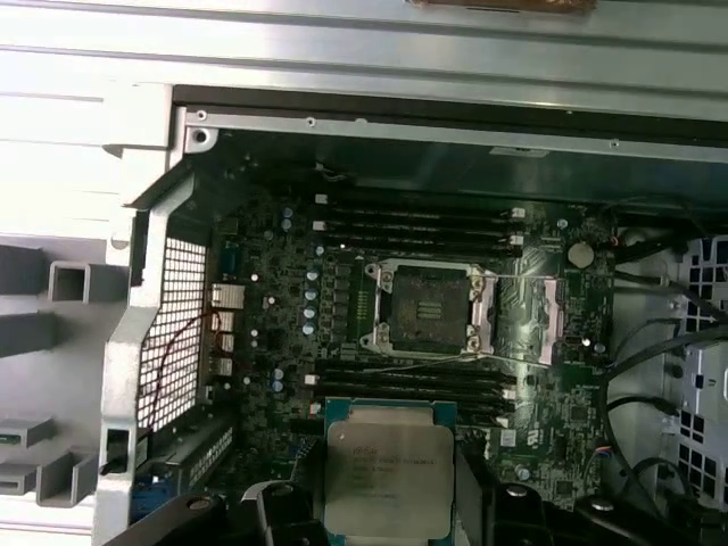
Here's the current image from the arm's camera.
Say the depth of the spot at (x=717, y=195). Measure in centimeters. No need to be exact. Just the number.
29
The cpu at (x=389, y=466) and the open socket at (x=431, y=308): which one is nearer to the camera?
cpu
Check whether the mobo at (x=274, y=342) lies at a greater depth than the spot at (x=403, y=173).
Yes
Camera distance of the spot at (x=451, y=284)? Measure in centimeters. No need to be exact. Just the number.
35
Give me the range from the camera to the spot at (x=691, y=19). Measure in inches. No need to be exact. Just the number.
15
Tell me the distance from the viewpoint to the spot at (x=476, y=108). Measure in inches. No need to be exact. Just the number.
8
